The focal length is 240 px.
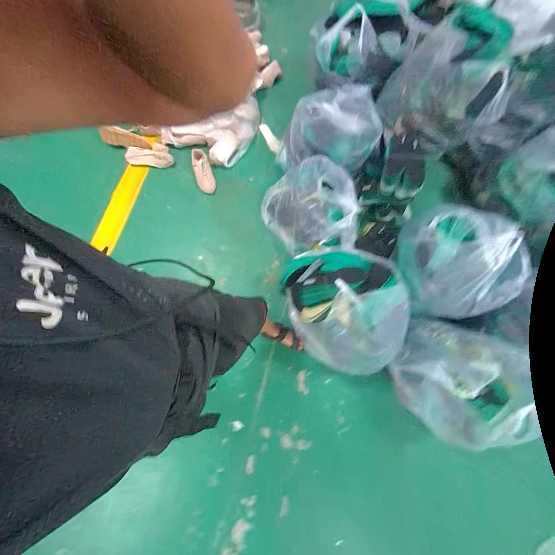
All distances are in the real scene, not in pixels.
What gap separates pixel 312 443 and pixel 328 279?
76.5 centimetres

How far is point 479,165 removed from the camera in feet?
4.26

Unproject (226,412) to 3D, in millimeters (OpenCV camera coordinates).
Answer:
(-241, 643, 1141)

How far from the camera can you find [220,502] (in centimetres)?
102.3

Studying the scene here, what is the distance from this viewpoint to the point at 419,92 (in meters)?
1.10

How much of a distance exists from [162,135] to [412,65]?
1339 millimetres

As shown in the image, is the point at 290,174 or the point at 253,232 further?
the point at 253,232

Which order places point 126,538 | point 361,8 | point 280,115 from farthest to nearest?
point 280,115 → point 361,8 → point 126,538

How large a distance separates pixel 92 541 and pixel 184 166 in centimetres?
181.2

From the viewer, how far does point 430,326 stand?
3.454 ft

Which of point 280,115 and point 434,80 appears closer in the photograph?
point 434,80

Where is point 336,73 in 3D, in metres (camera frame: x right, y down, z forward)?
(0.312, -1.075, 1.274)

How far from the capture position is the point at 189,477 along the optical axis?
1.05m

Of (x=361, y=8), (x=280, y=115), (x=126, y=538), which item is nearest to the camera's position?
(x=126, y=538)

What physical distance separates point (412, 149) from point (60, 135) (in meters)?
1.84

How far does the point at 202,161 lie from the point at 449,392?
162.9 cm

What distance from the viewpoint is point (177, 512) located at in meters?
1.00

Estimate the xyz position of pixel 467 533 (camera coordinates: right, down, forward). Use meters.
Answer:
(0.827, 1.116, 1.049)

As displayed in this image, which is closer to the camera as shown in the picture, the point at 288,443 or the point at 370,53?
the point at 288,443

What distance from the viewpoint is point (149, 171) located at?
1436 mm

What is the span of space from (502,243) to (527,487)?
1161 millimetres

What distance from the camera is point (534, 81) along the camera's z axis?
3.805 ft

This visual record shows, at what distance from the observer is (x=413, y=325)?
1067 millimetres
